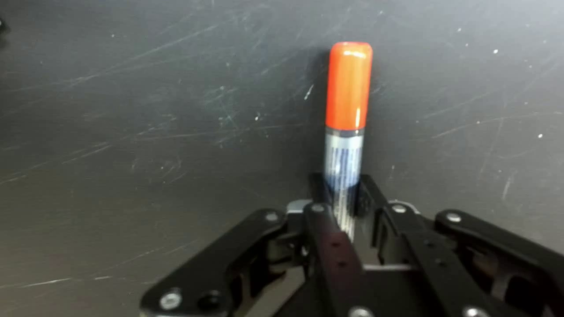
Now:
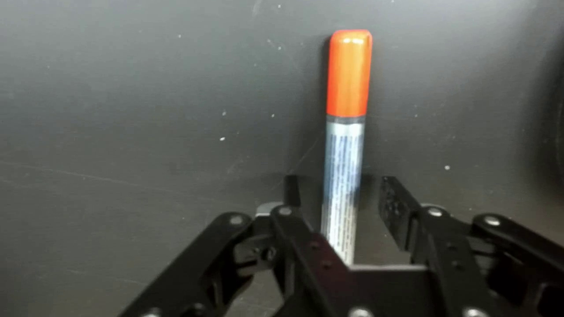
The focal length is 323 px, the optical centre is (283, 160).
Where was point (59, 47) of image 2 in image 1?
out of view
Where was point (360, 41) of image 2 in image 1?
moved
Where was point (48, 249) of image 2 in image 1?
out of view
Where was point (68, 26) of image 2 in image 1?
out of view
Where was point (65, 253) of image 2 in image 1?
out of view
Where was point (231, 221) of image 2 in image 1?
on the gripper
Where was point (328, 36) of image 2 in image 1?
moved
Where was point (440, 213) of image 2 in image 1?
on the gripper
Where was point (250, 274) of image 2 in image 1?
on the gripper
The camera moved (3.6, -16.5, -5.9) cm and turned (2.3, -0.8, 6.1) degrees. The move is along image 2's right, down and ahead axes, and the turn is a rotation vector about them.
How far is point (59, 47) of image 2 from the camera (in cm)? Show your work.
Same point in image 1: out of view, so can't triangulate
Depth by eye ~ 14.5 cm
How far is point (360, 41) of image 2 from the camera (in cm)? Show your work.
Same point in image 1: it moved, so can't triangulate
Depth by eye ~ 13.5 cm
